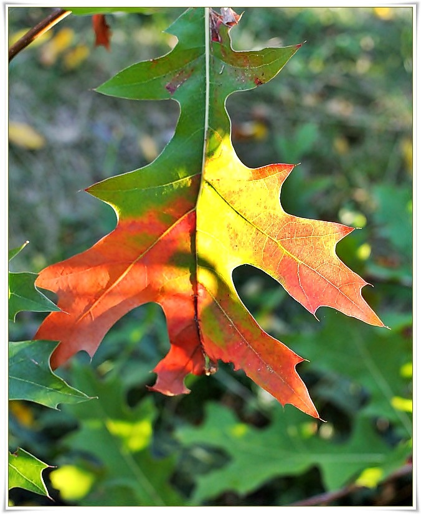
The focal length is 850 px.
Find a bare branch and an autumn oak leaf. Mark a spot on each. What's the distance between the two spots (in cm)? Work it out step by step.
Bare branch: pixel (37, 31), depth ≈ 28.3 cm
Autumn oak leaf: pixel (200, 228), depth ≈ 29.2 cm
Difference across the image ≈ 8.5 cm
Depth difference = 29.2 - 28.3 = 0.9 cm
Total distance = sqrt(difference across the image^2 + depth difference^2) = sqrt(8.5^2 + 0.9^2) = 8.5 cm
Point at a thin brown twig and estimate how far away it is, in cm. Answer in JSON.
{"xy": [346, 491], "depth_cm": 41.1}
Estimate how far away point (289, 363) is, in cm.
27.9
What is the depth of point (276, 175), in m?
0.28
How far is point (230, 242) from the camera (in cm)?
29.0
